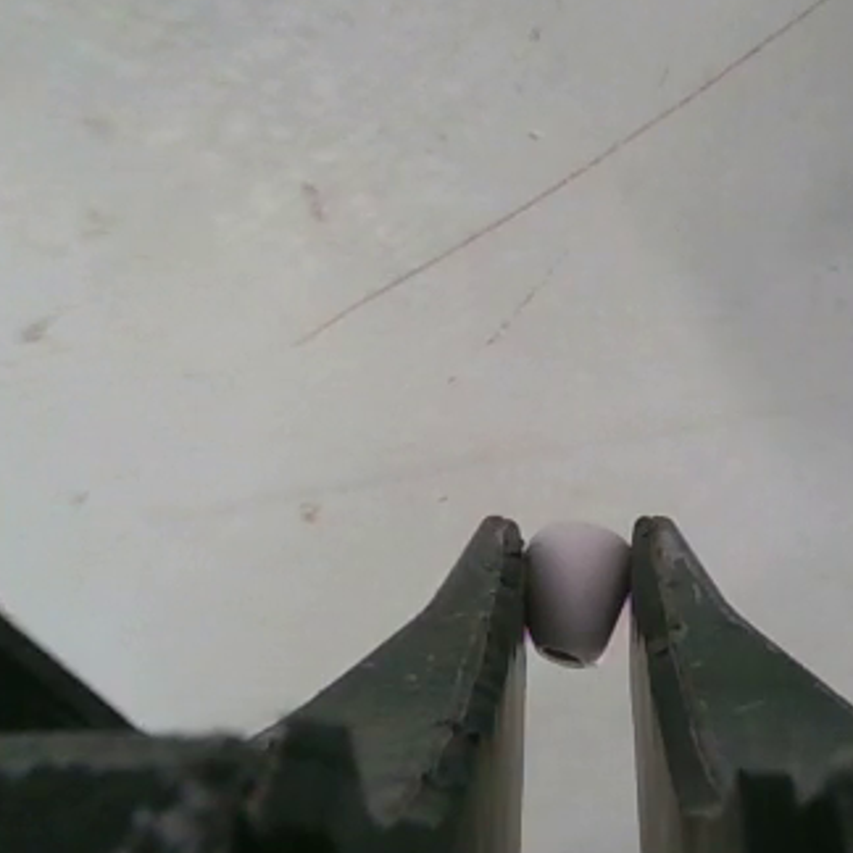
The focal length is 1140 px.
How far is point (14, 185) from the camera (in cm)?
18.7
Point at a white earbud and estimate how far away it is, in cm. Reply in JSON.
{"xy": [577, 556], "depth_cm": 13.9}
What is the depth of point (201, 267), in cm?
19.3
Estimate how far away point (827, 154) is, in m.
0.181
